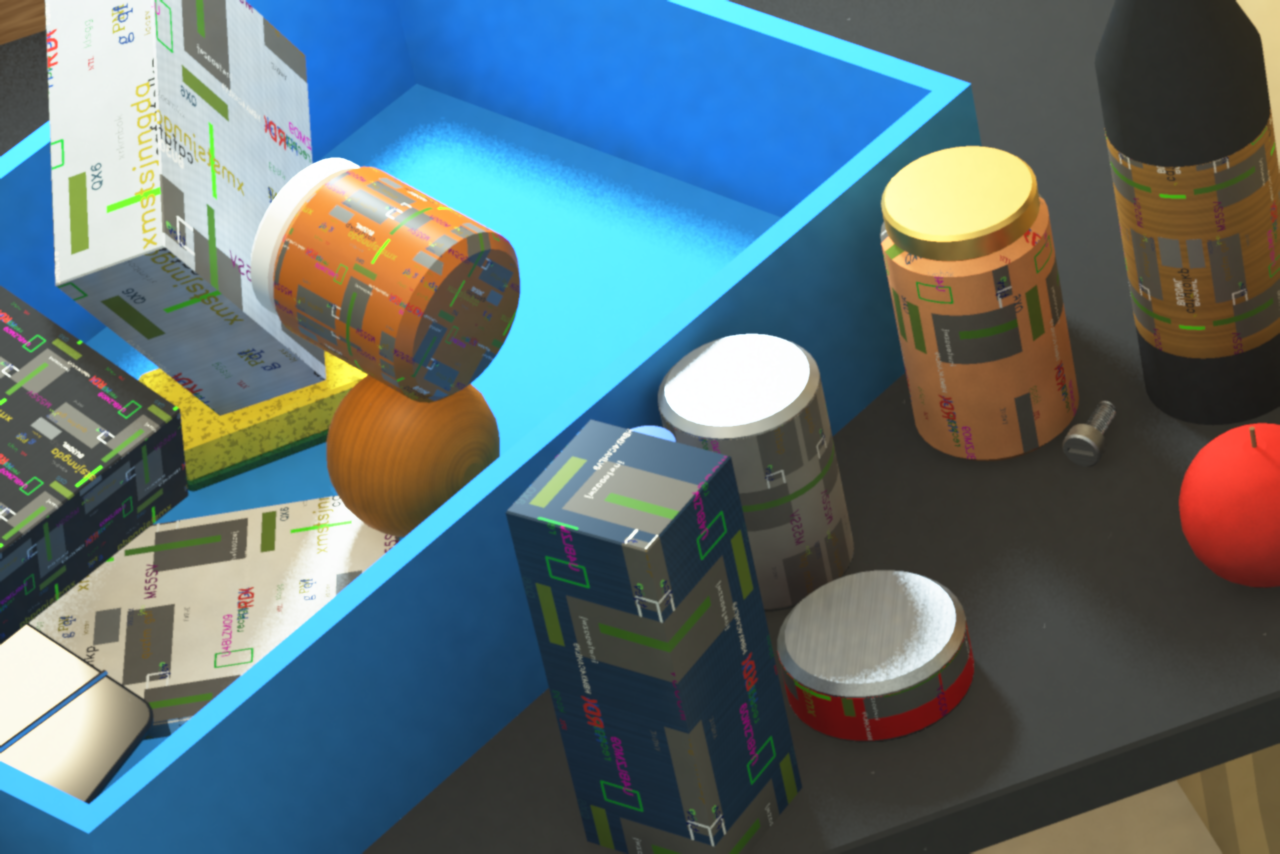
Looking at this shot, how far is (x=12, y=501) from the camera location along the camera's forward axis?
2.529 meters

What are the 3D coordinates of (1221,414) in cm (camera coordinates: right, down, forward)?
(27.1, -0.6, 262.3)

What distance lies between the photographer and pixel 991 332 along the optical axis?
2.582 meters

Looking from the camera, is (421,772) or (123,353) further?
(123,353)

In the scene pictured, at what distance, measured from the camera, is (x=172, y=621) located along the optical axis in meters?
2.632

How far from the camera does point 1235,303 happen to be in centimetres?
258.4

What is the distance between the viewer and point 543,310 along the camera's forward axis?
278.7 centimetres

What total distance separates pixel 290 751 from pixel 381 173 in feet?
1.021

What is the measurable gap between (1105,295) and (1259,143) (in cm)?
19.4

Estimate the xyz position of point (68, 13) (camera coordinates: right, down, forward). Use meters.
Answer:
(-0.271, -0.196, 2.669)

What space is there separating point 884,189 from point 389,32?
1.295ft

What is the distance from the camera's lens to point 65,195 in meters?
2.622

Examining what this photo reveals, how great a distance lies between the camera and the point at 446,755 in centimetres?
252.3

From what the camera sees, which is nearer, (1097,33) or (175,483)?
(175,483)

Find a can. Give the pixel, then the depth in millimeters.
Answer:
(770, 453), 2519 millimeters

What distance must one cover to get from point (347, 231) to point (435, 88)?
0.394 meters

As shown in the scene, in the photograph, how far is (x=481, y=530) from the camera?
8.177ft
